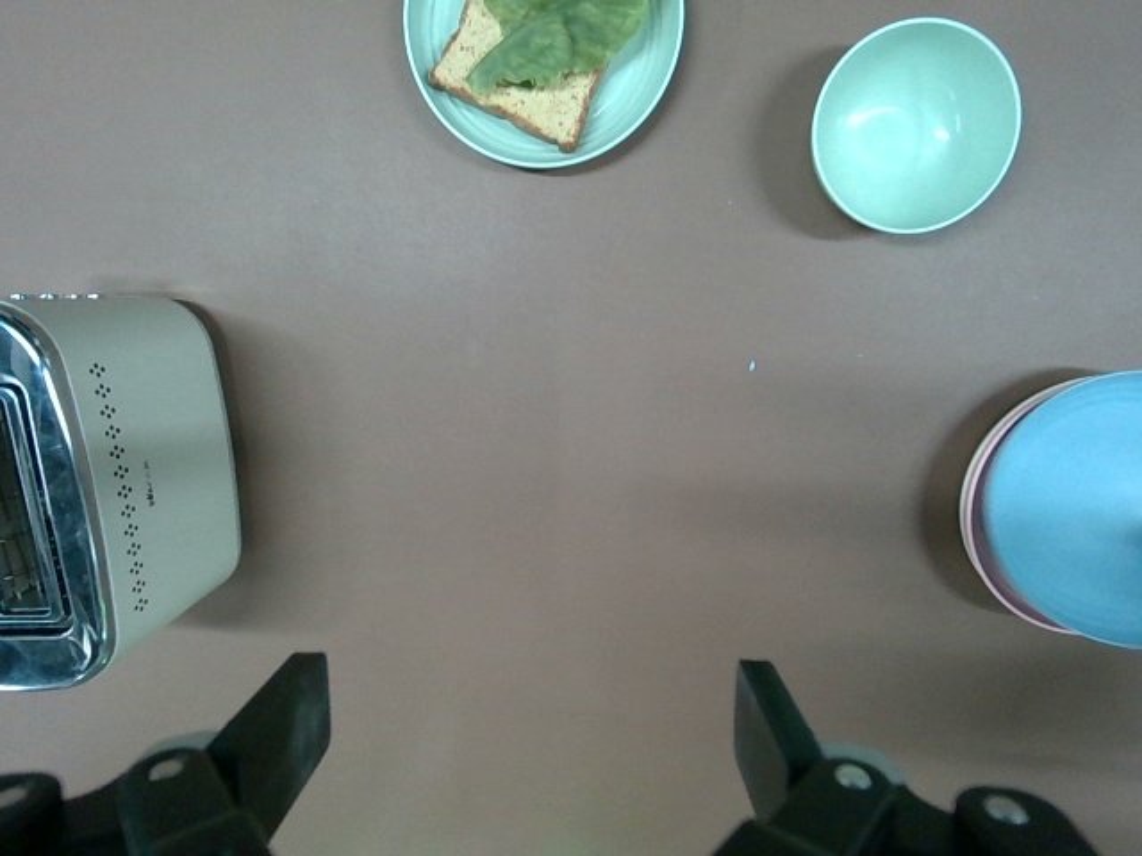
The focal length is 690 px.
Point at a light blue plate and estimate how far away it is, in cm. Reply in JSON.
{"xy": [1064, 482], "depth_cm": 51.4}
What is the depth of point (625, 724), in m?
0.616
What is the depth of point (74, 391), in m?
0.411
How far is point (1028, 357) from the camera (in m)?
0.531
